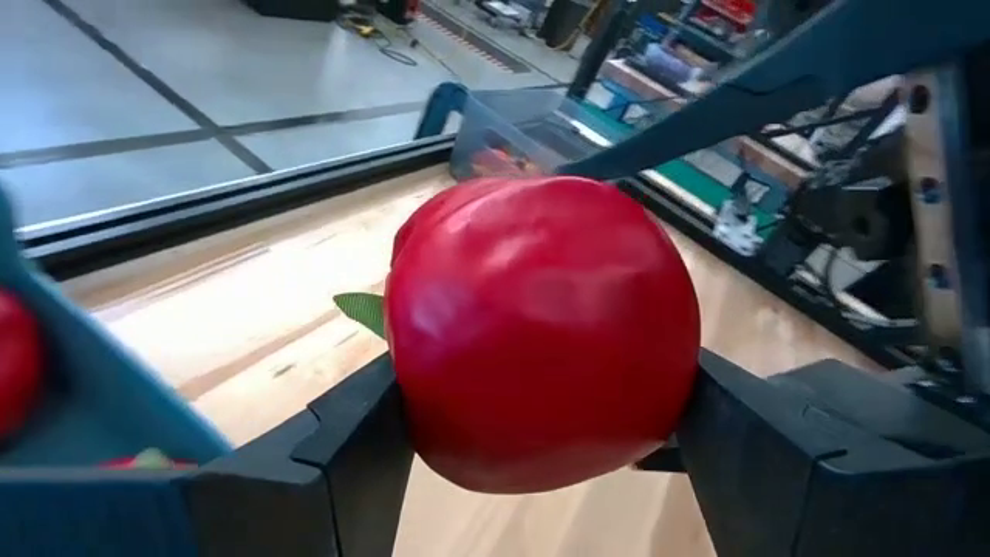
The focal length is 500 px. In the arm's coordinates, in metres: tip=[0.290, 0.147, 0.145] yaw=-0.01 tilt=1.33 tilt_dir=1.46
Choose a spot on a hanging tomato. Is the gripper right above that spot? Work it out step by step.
Hanging tomato: pixel (540, 334)
Where the gripper would land: (544, 370)
Gap right in the image ≈ -0.013 m
Gap up in the image ≈ -0.019 m (as if seen from straight overhead; perspective puts the point's pixel above the landing spot)
Image right, in the arm's axes = (cos(yaw), sin(yaw)) = (cos(-0.01), sin(-0.01)) = (1.000, -0.010)
Image up, in the arm's axes = (-sin(yaw), cos(yaw)) = (0.010, 1.000)
Move = gap right × image right + gap up × image up = -0.013 × (1.000, -0.010) + (-0.019) × (0.010, 1.000) = (-0.013, -0.019) m
New position = tip + move = (0.290, 0.147) + (-0.013, -0.019) = (0.277, 0.128) m
Length of the move = √((-0.013)² + (-0.019)²) = 0.023 m
Lined up (within 0.02 m)? 0.023 ≥ 0.02, so no
